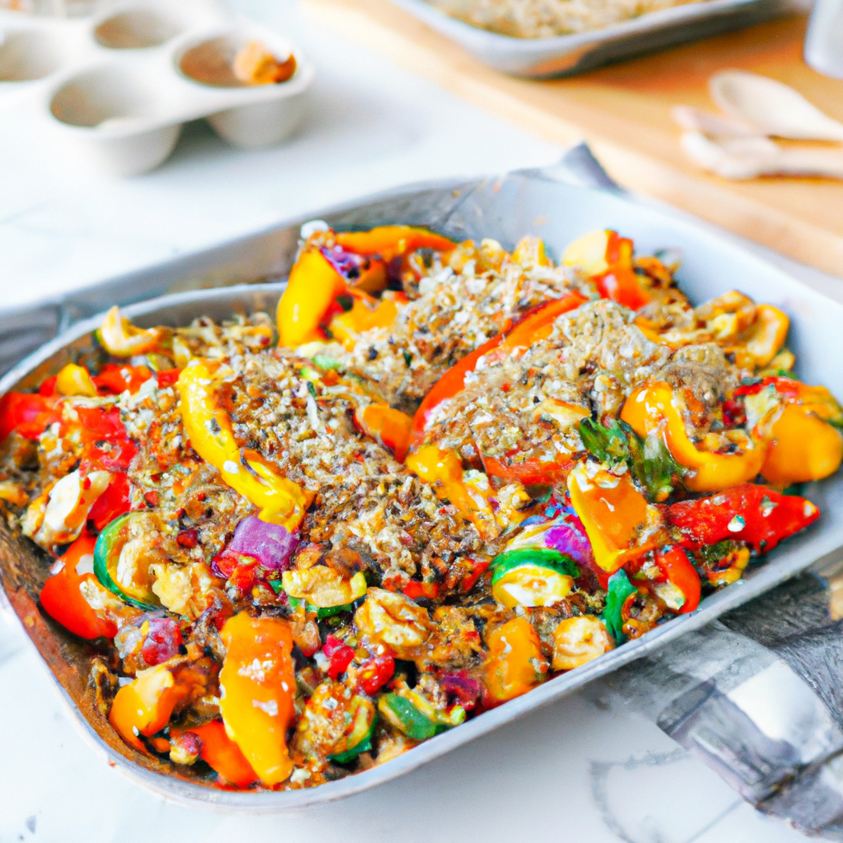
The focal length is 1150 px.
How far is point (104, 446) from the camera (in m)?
0.458
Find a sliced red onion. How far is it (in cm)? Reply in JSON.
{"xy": [263, 542], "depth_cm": 42.2}
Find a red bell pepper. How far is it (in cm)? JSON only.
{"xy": [502, 346], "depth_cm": 48.0}
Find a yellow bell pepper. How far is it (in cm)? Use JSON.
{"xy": [230, 455], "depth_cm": 43.2}
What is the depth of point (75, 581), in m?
0.430
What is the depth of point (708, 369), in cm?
47.2
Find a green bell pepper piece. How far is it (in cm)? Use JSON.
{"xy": [112, 560], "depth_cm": 42.6}
